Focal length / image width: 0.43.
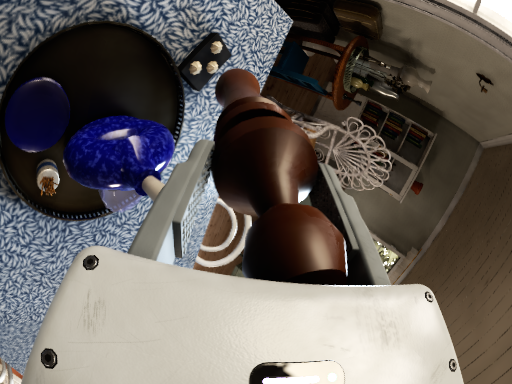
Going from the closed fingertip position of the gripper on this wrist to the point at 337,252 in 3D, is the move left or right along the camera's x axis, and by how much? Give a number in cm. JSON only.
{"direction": "right", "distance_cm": 2.2}

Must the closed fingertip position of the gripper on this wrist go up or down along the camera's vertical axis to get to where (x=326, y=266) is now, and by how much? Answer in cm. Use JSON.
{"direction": "down", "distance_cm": 4.3}

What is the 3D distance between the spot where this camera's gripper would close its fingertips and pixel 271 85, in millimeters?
1923

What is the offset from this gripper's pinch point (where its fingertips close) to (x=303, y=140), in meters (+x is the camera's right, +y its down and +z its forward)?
(0.020, -0.007, -0.030)

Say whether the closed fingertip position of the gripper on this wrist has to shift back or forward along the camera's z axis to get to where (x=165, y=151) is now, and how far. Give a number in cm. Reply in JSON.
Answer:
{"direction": "forward", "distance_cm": 16.5}

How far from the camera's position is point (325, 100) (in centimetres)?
254.6

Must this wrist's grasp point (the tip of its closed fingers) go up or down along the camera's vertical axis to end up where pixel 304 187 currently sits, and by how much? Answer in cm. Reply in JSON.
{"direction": "down", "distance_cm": 1.8}

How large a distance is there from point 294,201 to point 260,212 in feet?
0.054

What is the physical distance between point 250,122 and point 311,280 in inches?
3.32

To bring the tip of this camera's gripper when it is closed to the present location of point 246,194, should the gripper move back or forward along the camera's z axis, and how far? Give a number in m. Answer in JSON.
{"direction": "back", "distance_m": 0.029}

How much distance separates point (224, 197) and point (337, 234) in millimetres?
74

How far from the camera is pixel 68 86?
22.9 centimetres

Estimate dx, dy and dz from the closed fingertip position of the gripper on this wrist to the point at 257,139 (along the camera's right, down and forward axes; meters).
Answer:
(-0.005, -0.006, -0.036)

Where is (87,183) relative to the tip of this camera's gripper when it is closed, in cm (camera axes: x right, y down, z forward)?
(-23.4, 0.9, 9.6)

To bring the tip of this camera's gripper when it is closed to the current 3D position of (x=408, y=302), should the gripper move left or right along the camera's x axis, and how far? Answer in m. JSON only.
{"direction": "right", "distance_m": 0.038}

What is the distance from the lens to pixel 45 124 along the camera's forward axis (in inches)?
8.18

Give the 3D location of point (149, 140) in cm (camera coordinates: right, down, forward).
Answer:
(-15.1, -7.3, 28.5)

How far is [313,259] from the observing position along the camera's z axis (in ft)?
0.210

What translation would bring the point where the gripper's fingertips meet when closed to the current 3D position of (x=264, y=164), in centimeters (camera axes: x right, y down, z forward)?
(-0.1, 0.7, -3.6)

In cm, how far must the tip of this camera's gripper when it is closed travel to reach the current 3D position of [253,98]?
5.4
